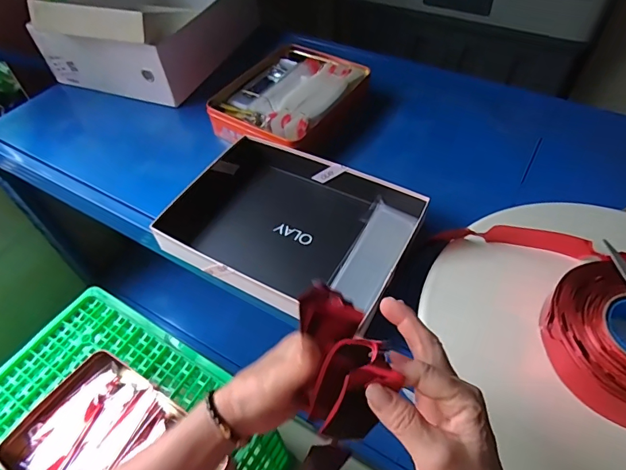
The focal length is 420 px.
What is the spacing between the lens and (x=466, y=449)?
251mm

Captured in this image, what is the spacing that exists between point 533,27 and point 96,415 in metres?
1.382

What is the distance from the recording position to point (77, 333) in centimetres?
78.7

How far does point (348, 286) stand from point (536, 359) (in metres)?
0.219

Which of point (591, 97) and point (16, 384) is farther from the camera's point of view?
point (591, 97)

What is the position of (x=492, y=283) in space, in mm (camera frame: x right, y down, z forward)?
(211, 57, 496)

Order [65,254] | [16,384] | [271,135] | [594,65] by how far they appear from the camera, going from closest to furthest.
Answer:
[271,135] → [16,384] → [65,254] → [594,65]

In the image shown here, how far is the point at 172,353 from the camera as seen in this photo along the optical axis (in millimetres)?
757

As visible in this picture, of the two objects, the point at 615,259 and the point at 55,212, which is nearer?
the point at 615,259

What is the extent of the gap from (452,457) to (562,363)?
0.840 feet

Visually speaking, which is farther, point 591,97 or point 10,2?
point 591,97

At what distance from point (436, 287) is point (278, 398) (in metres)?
0.268

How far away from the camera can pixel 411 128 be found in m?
0.737

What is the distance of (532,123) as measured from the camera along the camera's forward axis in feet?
2.449

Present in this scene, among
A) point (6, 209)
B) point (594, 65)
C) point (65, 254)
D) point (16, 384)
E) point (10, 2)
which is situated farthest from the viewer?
point (594, 65)

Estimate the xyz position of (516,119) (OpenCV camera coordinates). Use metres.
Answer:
(0.363, -0.206, 0.753)

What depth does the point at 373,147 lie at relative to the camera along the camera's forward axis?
70.5cm

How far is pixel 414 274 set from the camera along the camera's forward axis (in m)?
0.524

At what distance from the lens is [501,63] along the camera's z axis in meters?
1.280

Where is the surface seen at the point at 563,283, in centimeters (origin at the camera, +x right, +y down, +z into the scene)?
(27.2, 5.3, 45.7)

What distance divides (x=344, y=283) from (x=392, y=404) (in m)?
0.270

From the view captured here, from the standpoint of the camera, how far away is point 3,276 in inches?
42.28

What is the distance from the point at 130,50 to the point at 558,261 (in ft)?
2.437
